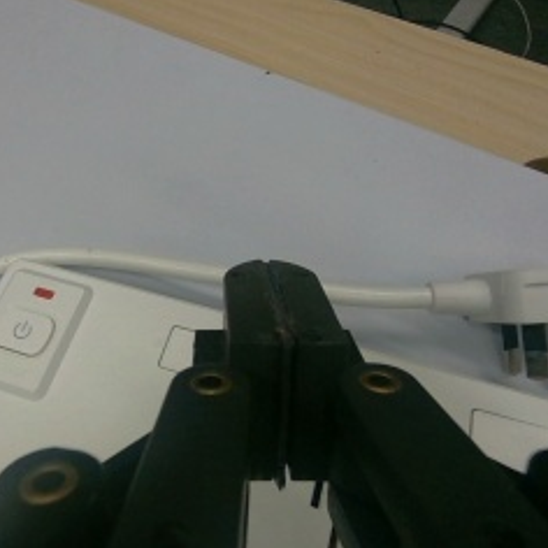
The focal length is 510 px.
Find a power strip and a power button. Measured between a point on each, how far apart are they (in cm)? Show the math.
Power strip: pixel (77, 349), depth ≈ 15.4 cm
Power button: pixel (22, 330), depth ≈ 15.6 cm
Difference in the image plane ≈ 1.9 cm
Depth difference = 15.6 - 15.4 = 0.2 cm
Distance = √(difference in the image plane² + depth difference²) = √(1.9² + 0.2²) = 1.9 cm
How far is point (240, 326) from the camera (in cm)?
8.2
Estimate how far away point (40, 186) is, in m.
0.219
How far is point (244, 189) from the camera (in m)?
0.212
